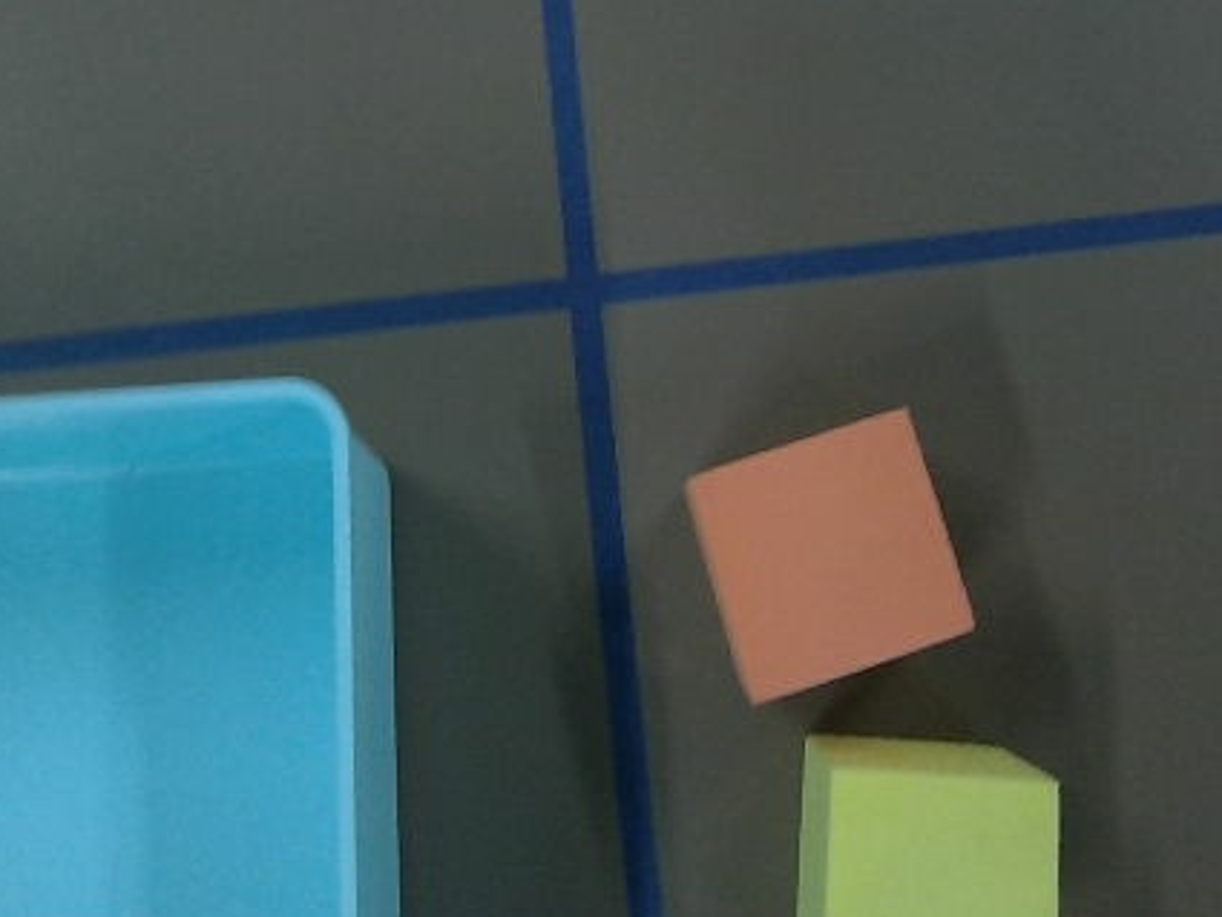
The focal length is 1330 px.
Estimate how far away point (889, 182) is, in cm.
43.3
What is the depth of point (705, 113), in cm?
43.5
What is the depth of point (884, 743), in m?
0.39
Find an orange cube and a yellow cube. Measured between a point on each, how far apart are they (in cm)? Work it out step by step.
Orange cube: pixel (823, 533), depth ≈ 35.7 cm
Yellow cube: pixel (924, 835), depth ≈ 34.5 cm
Difference in the image plane ≈ 8.0 cm
Depth difference = 35.7 − 34.5 = 1.2 cm
Distance = √(difference in the image plane² + depth difference²) = √(8.0² + 1.2²) = 8.1 cm
